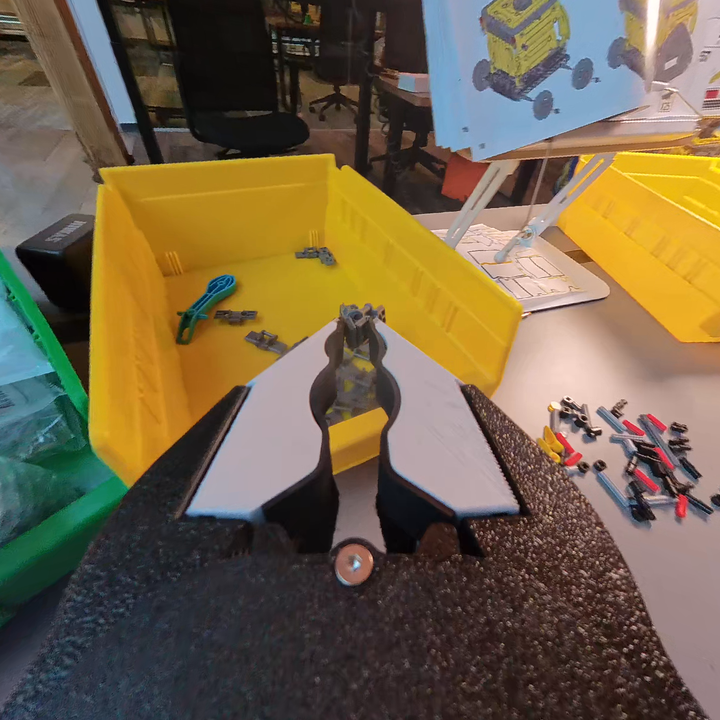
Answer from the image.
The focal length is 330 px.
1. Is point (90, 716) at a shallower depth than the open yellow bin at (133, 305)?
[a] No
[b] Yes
[b] Yes
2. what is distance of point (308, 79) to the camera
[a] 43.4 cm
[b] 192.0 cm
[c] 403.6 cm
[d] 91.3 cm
[c] 403.6 cm
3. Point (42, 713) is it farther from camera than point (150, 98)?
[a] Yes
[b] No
[b] No
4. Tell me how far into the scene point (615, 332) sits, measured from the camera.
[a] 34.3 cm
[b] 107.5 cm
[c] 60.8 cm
[a] 34.3 cm
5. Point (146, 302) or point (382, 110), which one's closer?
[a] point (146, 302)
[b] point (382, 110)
[a] point (146, 302)
